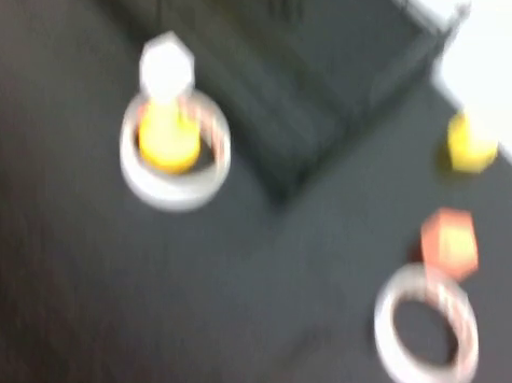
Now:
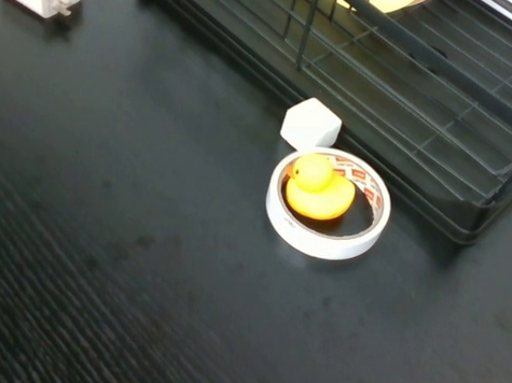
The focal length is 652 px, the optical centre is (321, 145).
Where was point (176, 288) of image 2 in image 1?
[28, 228]
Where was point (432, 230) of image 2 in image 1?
[265, 180]
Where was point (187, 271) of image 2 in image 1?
[38, 213]
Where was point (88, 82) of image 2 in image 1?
out of view
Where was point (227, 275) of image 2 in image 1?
[76, 218]
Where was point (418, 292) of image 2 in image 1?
[244, 233]
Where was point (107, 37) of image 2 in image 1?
out of view
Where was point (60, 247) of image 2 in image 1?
out of view
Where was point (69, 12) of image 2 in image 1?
out of view
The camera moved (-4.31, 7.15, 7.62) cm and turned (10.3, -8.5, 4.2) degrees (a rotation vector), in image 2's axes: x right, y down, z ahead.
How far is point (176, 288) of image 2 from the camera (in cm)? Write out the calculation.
Match in image 1: (28, 228)
Lens distortion: small
With the camera's turn undone = (28, 228) rotated by (-10.3, 8.5, -4.2) degrees = (139, 361)
Parallax in y = 361 - 288 = 73 px
Pixels from centre = 361 - 145 = 216 px
Depth = (focal length · move down - pixels from centre · move ahead) / parallax = (652 · 7.15 - 216 · 7.62) / 73 = (4661.8 - 1645.92) / 73 = 3015.88 / 73 = 41.3 cm
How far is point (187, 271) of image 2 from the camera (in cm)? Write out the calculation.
Match in image 1: (38, 213)
Lens distortion: small
With the camera's turn undone = (38, 213) rotated by (-10.3, 8.5, -4.2) degrees = (148, 346)
Parallax in y = 346 - 271 = 75 px
Pixels from centre = 346 - 145 = 201 px
Depth = (focal length · move down - pixels from centre · move ahead) / parallax = (652 · 7.15 - 201 · 7.62) / 75 = (4661.8 - 1531.62) / 75 = 3130.18 / 75 = 41.7 cm
